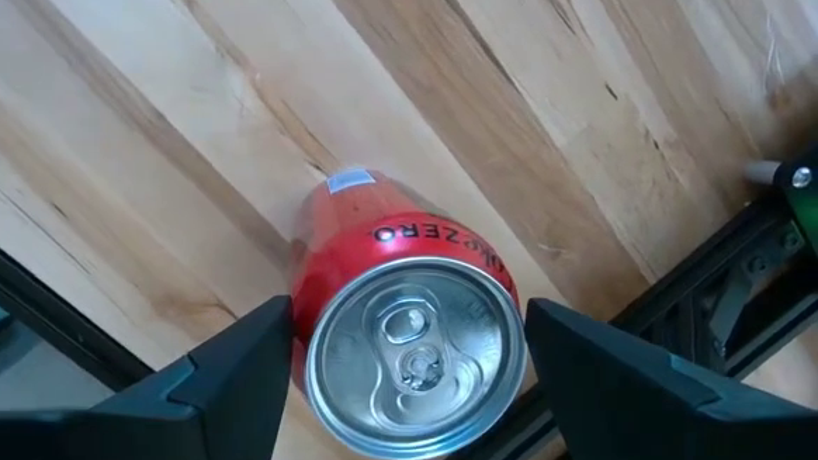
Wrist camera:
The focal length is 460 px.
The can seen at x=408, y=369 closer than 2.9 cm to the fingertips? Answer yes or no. Yes
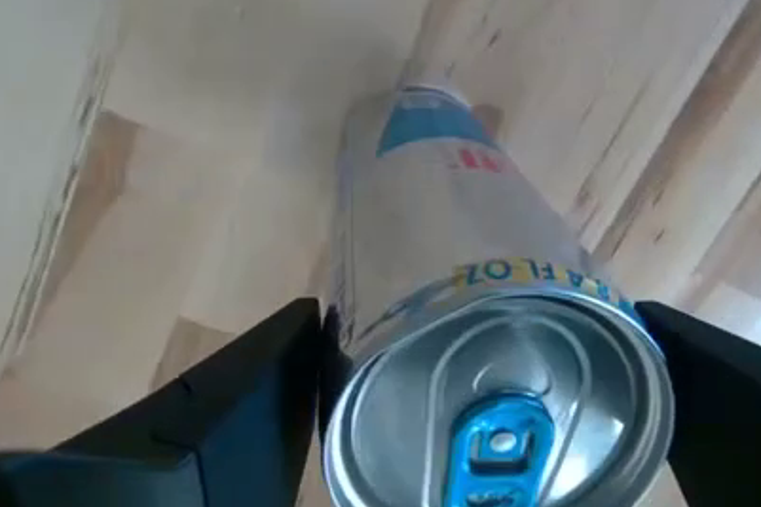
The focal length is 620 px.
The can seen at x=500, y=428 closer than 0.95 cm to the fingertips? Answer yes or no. No
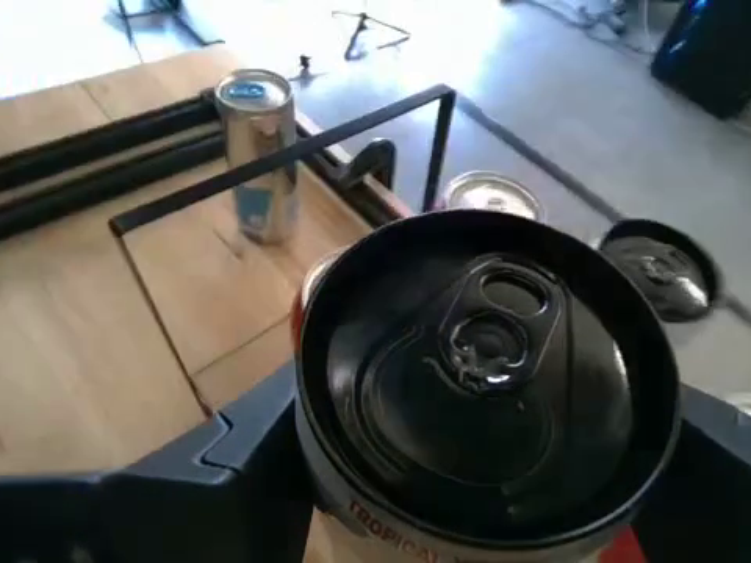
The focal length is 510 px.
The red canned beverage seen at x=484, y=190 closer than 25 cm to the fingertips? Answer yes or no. Yes
